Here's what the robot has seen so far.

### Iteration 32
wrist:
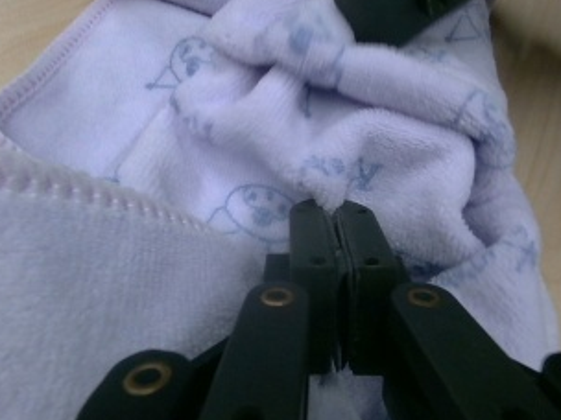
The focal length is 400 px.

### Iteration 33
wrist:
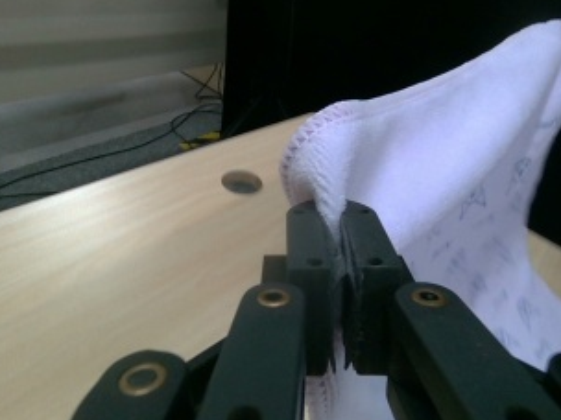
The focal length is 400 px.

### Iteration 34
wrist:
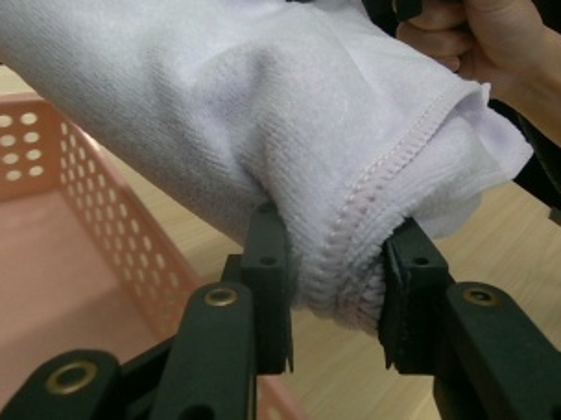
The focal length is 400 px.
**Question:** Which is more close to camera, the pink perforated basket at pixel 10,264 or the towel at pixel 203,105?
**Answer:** The towel

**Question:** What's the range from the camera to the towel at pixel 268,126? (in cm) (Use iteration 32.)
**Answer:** 9.4 cm

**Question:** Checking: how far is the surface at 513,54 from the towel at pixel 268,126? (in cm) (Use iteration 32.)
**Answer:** 16.8 cm

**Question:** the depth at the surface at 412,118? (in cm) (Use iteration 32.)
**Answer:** 9.0 cm

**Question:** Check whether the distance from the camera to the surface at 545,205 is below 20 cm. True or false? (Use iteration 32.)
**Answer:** True

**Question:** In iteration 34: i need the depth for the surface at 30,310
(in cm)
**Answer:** 26.1 cm

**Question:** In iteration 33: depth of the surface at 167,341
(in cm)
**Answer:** 30.9 cm

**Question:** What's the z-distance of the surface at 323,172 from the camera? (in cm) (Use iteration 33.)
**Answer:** 11.4 cm

